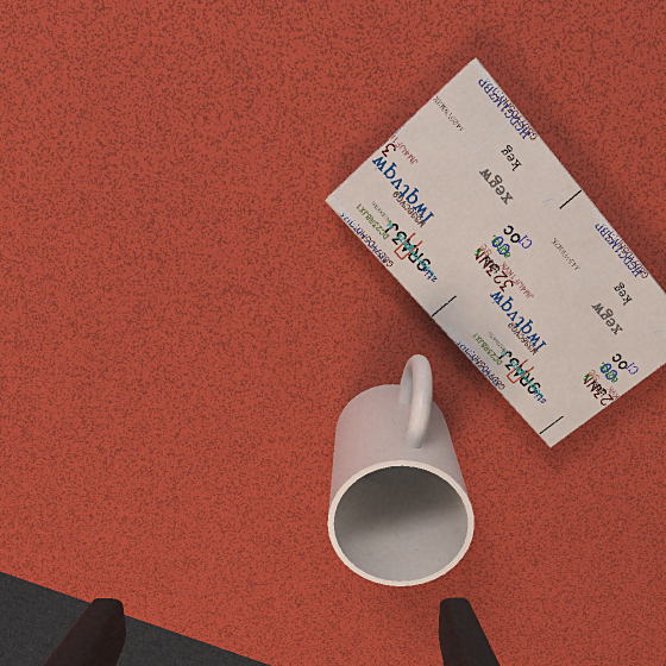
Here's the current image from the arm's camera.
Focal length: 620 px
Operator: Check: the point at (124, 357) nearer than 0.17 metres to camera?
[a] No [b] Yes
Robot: a
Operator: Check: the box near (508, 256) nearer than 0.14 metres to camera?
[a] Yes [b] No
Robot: b
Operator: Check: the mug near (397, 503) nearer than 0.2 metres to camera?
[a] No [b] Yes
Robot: a
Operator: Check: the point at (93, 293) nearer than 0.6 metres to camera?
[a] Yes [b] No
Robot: a
